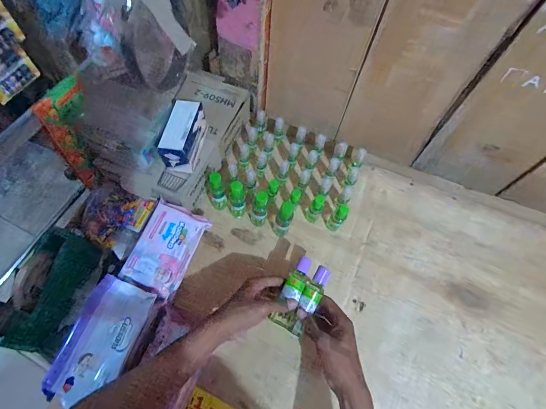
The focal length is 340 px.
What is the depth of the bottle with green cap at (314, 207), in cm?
65.8
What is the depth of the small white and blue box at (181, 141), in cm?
62.8
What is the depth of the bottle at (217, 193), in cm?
65.4
